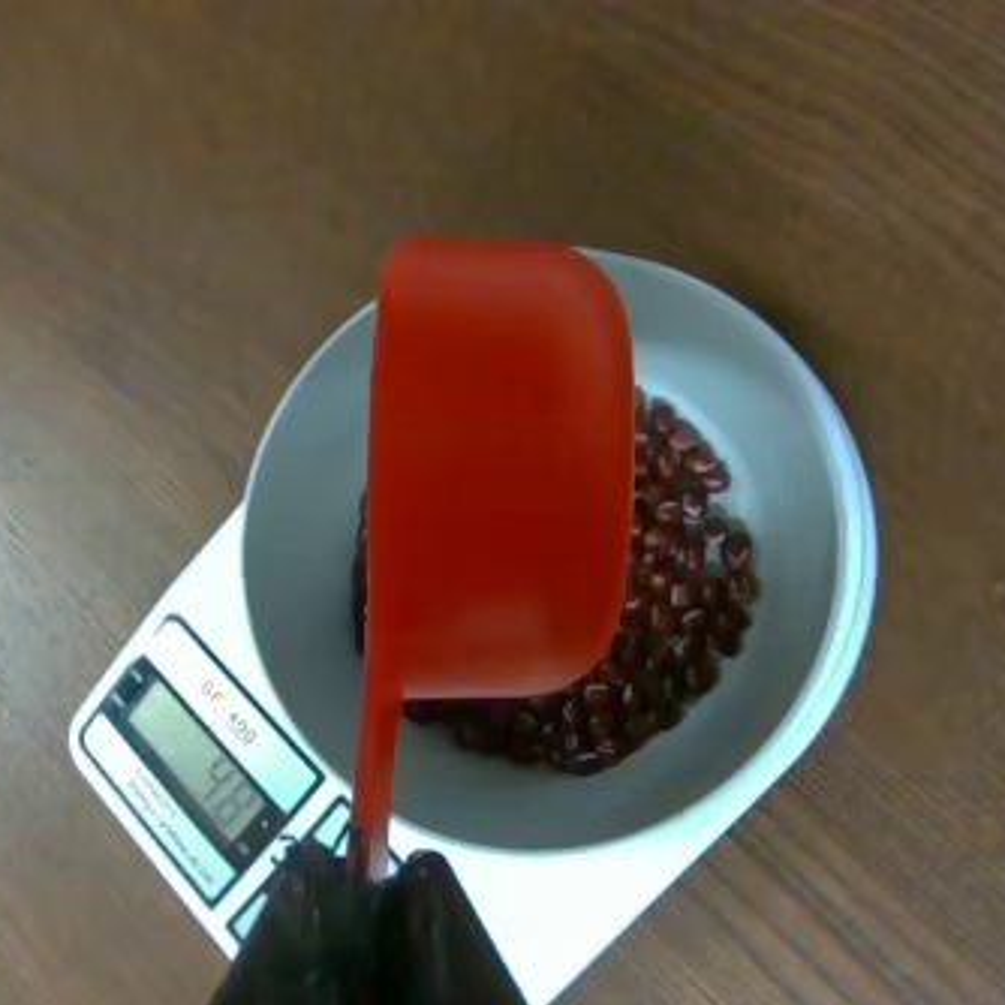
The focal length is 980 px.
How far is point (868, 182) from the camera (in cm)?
26.0
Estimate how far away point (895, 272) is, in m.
0.255
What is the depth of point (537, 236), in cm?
28.8
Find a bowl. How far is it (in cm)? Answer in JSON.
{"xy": [717, 362], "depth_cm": 20.2}
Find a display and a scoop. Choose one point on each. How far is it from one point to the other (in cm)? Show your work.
Display: at (209, 777), depth ~ 28.2 cm
Scoop: at (504, 356), depth ~ 8.6 cm
Offset across the image ~ 10.5 cm
Depth offset = 28.2 - 8.6 = 19.6 cm
Distance = sqrt(offset across the image**2 + depth offset**2) = sqrt(10.5**2 + 19.6**2) = 22.2 cm
